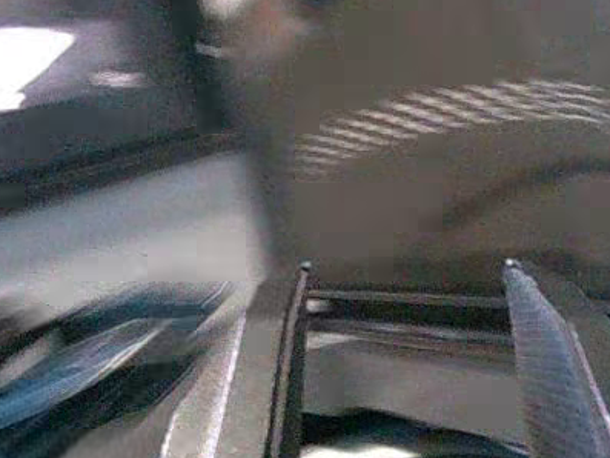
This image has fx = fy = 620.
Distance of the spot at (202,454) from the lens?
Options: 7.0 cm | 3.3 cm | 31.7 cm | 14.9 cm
7.0 cm
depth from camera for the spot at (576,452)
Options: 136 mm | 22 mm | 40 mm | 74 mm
74 mm
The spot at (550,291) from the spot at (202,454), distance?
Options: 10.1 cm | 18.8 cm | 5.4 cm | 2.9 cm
5.4 cm
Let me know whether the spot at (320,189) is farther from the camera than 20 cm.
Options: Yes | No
Yes
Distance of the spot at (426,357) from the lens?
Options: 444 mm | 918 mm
444 mm
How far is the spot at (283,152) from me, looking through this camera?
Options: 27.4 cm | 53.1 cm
53.1 cm
